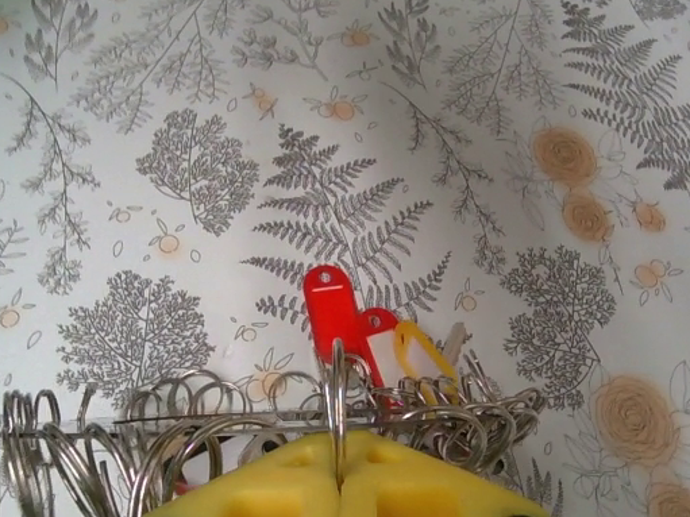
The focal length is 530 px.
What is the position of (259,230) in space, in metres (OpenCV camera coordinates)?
(-0.041, -0.014, 0.253)

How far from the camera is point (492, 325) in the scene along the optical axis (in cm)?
25.2

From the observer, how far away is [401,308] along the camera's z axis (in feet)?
0.813

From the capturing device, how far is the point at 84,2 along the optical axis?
29.7 cm

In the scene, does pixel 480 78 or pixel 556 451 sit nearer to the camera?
pixel 556 451

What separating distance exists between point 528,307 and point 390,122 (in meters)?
0.124

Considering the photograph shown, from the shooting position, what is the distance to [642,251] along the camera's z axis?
0.285 metres

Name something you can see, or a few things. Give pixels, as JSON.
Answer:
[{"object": "silver-grey keyring", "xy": [336, 379]}]

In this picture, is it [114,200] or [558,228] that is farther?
[558,228]

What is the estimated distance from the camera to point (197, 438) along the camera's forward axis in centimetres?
20.0

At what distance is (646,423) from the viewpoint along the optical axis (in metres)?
0.244

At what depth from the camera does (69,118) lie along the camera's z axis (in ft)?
0.861

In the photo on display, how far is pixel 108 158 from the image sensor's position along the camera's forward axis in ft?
0.840

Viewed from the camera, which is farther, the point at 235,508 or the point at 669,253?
the point at 669,253

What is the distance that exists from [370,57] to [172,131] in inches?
4.96

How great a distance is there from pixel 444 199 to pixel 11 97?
229 mm

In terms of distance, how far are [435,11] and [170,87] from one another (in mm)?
178

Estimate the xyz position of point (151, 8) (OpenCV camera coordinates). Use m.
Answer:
(-0.113, -0.146, 0.303)
